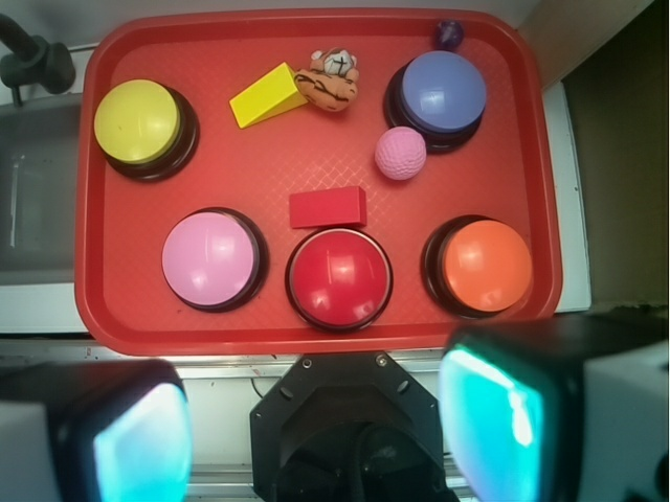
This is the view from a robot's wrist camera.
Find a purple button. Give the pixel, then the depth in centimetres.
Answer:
(440,91), 27.6 centimeters
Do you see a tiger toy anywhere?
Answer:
yep
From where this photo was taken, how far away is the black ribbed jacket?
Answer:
There isn't a black ribbed jacket in this view.
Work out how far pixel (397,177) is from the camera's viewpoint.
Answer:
The camera is 27.9 centimeters from pixel (397,177).
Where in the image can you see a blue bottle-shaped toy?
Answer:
I can't find the blue bottle-shaped toy in this picture.
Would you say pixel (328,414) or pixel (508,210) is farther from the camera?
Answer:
It would be pixel (508,210).
